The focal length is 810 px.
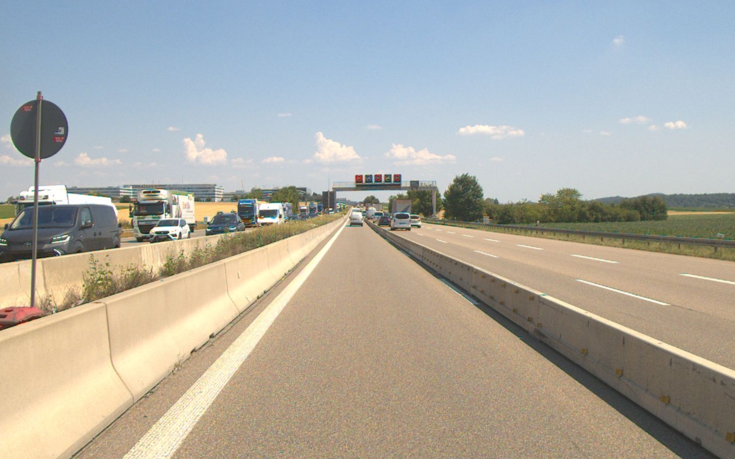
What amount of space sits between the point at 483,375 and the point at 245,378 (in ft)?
7.46

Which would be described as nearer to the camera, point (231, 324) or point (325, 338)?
point (325, 338)

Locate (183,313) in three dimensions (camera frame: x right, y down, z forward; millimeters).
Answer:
(-2064, 896, 9101)

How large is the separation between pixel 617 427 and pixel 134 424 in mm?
3545

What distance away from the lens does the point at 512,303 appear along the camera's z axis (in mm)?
12592

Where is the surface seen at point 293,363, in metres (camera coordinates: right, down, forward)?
(-0.76, 1.32, 8.42)

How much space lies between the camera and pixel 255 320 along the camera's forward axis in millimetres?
11735

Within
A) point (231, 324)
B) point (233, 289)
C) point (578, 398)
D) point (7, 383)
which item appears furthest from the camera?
point (233, 289)

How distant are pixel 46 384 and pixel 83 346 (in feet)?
2.33

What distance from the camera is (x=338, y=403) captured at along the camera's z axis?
262 inches

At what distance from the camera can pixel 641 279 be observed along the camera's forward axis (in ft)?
68.7

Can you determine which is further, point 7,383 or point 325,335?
point 325,335

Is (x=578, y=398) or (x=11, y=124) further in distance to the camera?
(x=11, y=124)

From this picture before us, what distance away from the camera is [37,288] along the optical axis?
12.7 m

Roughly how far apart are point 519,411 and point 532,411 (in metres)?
0.16

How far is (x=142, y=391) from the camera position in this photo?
6.74m

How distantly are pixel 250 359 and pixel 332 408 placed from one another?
7.76 feet

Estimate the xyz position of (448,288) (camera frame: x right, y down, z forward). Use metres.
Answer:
(1.74, 1.22, 17.40)

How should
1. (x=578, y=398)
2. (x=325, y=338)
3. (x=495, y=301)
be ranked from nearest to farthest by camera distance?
(x=578, y=398), (x=325, y=338), (x=495, y=301)

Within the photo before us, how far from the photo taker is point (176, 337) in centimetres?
846

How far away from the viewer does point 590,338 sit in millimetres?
8335

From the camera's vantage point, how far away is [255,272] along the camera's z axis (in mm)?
15719

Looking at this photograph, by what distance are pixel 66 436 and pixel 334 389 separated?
2.67m
